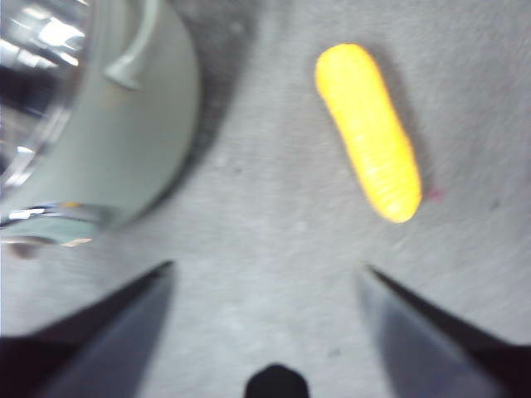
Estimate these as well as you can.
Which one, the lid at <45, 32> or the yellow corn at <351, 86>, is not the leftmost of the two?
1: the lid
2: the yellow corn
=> 2: the yellow corn
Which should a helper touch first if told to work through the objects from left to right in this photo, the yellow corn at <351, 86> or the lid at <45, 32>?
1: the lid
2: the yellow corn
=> 1: the lid
